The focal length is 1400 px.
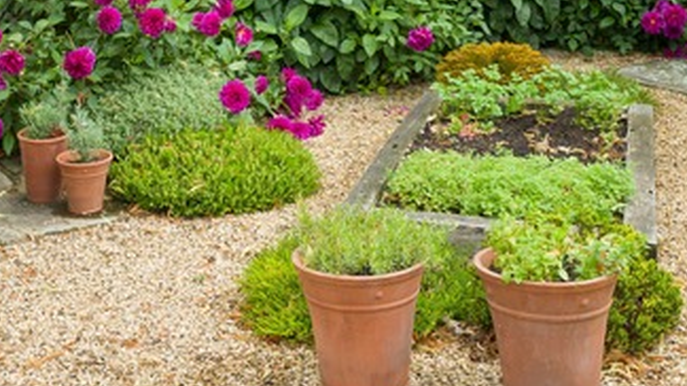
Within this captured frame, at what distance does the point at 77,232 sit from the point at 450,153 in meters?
1.53

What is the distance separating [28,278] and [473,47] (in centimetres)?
342

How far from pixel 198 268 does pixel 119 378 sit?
0.99 m

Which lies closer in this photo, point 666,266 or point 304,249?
point 304,249

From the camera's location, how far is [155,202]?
5.59m

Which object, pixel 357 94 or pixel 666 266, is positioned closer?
pixel 666 266

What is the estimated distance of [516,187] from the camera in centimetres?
515

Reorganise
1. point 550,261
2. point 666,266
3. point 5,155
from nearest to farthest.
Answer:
point 550,261, point 666,266, point 5,155

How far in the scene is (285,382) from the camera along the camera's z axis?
401 centimetres

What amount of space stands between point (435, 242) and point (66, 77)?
2.25 m

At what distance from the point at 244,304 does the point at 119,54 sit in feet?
6.54

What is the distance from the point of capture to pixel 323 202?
5772 millimetres

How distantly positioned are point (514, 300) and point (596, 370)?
0.32m

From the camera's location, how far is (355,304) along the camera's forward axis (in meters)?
3.76

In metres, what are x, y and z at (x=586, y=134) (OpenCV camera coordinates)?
(1.10, -0.27, 6.40)

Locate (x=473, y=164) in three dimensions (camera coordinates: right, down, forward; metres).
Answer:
(0.50, -0.11, 5.45)

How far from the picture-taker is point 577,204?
4999mm

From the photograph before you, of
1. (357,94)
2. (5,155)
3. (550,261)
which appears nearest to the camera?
(550,261)

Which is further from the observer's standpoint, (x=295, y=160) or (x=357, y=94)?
(x=357, y=94)

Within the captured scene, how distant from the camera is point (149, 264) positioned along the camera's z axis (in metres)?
5.04

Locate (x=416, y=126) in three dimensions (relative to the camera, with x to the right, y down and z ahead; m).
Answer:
(0.33, -0.31, 6.41)

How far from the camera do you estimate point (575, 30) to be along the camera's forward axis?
9068mm

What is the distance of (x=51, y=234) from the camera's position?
534 centimetres
